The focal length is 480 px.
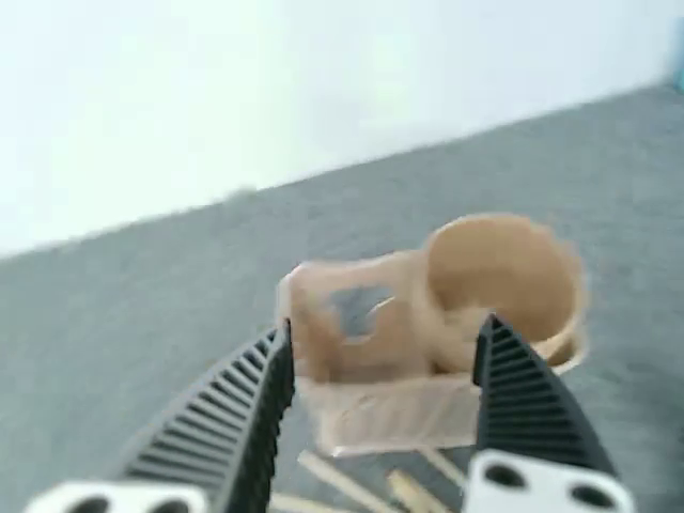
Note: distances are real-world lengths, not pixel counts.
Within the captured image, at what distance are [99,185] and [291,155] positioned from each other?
7.95 inches

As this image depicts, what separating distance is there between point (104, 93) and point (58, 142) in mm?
71

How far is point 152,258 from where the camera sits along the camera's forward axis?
0.479 meters

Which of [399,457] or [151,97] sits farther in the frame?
[151,97]

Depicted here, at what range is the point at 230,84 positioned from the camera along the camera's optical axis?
1.499 feet

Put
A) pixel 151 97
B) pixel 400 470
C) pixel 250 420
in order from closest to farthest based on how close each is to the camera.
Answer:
pixel 250 420, pixel 400 470, pixel 151 97

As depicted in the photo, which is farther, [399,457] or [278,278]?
[278,278]

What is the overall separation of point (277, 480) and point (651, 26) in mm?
600

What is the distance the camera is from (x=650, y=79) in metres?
0.597

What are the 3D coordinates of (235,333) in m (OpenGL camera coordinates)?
(-0.093, -0.067, -0.428)

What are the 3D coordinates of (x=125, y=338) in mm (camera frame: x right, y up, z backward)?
(-191, -71, -430)

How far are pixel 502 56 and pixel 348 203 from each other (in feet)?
0.742

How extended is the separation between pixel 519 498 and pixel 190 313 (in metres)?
0.405

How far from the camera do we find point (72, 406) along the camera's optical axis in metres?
0.397

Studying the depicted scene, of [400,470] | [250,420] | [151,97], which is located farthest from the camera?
[151,97]

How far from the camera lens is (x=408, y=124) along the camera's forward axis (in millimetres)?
551

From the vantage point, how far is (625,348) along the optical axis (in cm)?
39.7

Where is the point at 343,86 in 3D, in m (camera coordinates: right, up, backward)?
(0.003, 0.175, -0.489)

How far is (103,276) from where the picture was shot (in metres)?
0.470

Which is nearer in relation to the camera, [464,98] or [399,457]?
[399,457]

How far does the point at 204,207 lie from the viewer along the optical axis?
51.3 centimetres

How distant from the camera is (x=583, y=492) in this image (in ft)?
0.239

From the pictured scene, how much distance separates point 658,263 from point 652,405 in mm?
138
